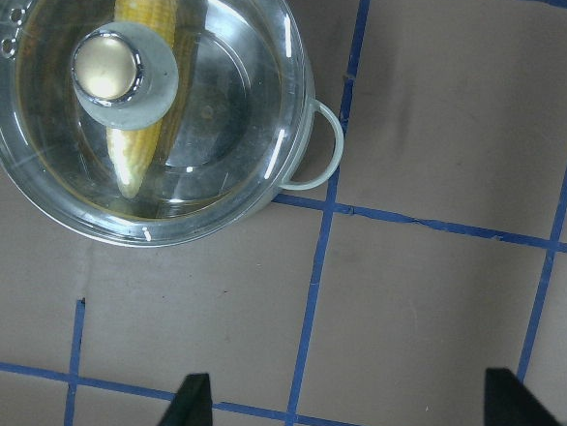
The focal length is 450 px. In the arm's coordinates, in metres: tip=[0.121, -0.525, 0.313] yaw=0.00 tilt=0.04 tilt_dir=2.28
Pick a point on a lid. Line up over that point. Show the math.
Lid: at (142, 137)
Where the gripper would land: (332, 254)
Gap right in the picture ~ -0.162 m
Gap up in the picture ~ 0.114 m
Picture right, in the arm's axes = (cos(yaw), sin(yaw)) = (cos(0.00), sin(0.00)) = (1.000, 0.000)
Picture up, in the arm's axes = (-sin(yaw), cos(yaw)) = (0.000, 1.000)
Move = gap right * picture right + gap up * picture up = -0.162 * (1.000, 0.000) + 0.114 * (0.000, 1.000) = (-0.162, 0.114) m
Goal = tip + move = (0.121, -0.525) + (-0.162, 0.114) = (-0.041, -0.411) m
Distance to move = sqrt((-0.162)**2 + 0.114**2) = 0.198 m
Lined up before the move (within 0.02 m)? 0.198 >= 0.02, so no
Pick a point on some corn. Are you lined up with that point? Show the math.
Corn: at (149, 5)
Where the gripper would land: (332, 254)
Gap right in the picture ~ -0.145 m
Gap up in the picture ~ 0.217 m
Picture right, in the arm's axes = (cos(yaw), sin(yaw)) = (cos(0.00), sin(0.00)) = (1.000, 0.000)
Picture up, in the arm's axes = (-sin(yaw), cos(yaw)) = (0.000, 1.000)
Move = gap right * picture right + gap up * picture up = -0.145 * (1.000, 0.000) + 0.217 * (0.000, 1.000) = (-0.145, 0.217) m
Goal = tip + move = (0.121, -0.525) + (-0.145, 0.217) = (-0.024, -0.308) m
Distance to move = sqrt((-0.145)**2 + 0.217**2) = 0.261 m
Lined up (within 0.02 m)? 0.261 >= 0.02, so no
